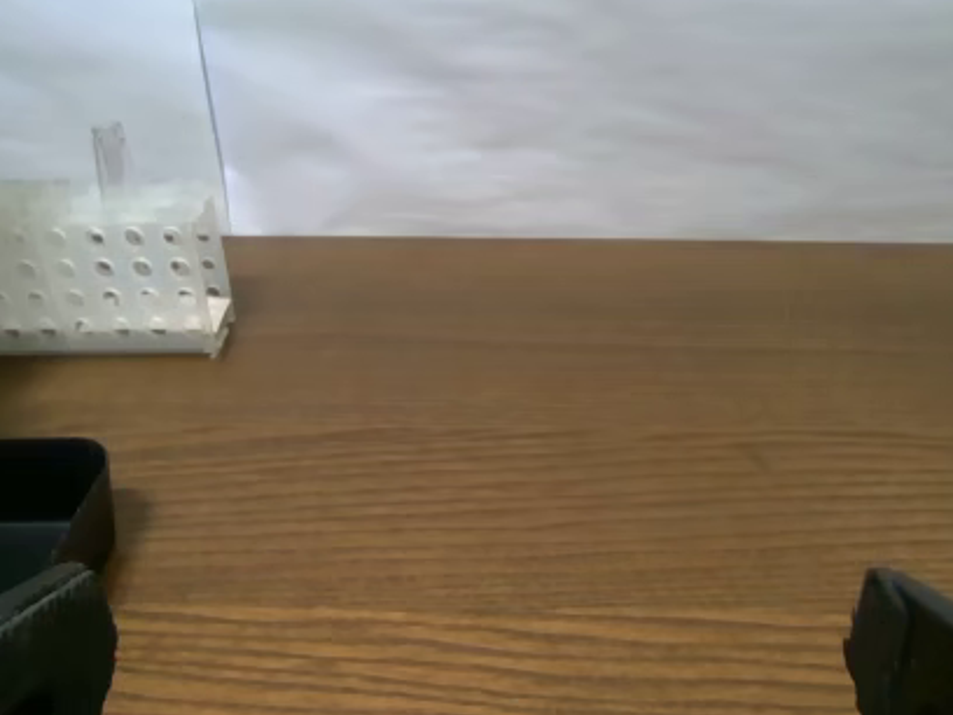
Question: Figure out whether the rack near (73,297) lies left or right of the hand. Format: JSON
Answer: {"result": "left"}

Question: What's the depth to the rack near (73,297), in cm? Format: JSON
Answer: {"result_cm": 45.5}

